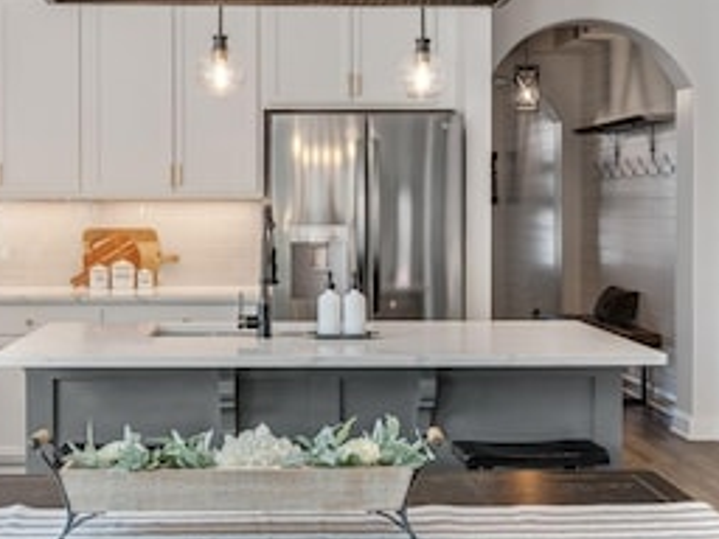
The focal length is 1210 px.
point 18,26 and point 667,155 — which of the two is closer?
point 18,26

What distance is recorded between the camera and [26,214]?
6151mm

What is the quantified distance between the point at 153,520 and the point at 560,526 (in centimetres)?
71

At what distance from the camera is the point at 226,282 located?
20.5 feet

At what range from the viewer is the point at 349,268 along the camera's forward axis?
19.0ft

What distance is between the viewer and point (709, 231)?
6670 mm

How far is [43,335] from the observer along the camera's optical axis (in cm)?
409

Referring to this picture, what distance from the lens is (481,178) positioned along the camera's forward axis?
602cm

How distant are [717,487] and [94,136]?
337 cm

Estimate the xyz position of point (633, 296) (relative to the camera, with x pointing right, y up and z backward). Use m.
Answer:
(1.72, -0.16, -7.79)

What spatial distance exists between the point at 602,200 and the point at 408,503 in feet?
21.8

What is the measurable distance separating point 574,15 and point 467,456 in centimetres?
353

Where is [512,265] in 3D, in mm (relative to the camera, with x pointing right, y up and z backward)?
(1130, 35, -9132)

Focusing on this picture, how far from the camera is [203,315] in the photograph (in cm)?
564

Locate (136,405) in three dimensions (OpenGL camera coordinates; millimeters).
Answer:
(-714, -434, -3832)

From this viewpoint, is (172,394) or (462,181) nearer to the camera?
(172,394)

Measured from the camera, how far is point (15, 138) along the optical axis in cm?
586

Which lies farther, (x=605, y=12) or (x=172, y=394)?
(x=605, y=12)

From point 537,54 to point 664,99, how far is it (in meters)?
1.90

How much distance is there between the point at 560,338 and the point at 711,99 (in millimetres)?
3002

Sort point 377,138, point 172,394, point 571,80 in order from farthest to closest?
point 571,80 > point 377,138 > point 172,394

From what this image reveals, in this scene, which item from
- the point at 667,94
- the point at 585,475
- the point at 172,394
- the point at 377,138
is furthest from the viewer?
the point at 667,94

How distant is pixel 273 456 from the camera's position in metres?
1.99
